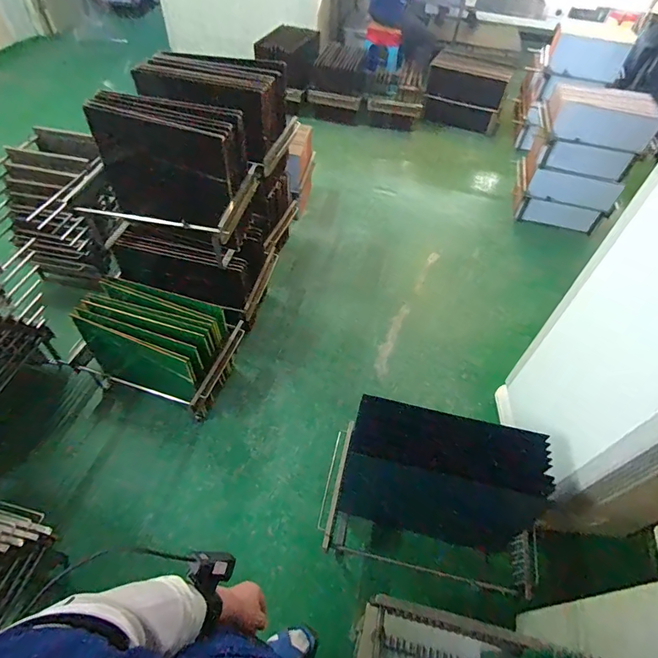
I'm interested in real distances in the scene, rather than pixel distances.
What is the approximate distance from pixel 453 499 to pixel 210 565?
100.0 cm

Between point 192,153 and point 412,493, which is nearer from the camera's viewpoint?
point 412,493

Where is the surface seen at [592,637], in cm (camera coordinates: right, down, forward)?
(53.2, 62.2, 82.8)

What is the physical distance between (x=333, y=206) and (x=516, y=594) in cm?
238.2

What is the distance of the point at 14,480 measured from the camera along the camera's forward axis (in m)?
1.41

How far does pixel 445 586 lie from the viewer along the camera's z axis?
1314 millimetres

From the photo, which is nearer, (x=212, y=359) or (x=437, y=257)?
(x=212, y=359)

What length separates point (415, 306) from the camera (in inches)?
83.95

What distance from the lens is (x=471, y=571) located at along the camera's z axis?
1.29 meters

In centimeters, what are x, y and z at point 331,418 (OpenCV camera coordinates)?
(1.0, 36.9, 168.7)

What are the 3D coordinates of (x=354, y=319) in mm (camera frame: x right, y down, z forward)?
(131, -50, 2154)

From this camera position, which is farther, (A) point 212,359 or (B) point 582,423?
(A) point 212,359

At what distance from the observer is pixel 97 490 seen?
1445 mm

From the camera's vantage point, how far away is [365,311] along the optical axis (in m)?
2.19

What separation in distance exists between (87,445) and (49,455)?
0.12 metres

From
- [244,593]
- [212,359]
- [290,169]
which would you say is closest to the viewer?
[244,593]

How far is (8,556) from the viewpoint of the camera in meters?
1.00

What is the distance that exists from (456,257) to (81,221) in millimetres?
2022

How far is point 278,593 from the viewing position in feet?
4.12

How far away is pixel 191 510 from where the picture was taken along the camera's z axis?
1440 mm

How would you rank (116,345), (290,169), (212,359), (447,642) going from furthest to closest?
(290,169), (116,345), (212,359), (447,642)

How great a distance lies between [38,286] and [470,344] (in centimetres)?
190.0

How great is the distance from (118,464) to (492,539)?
1.31m
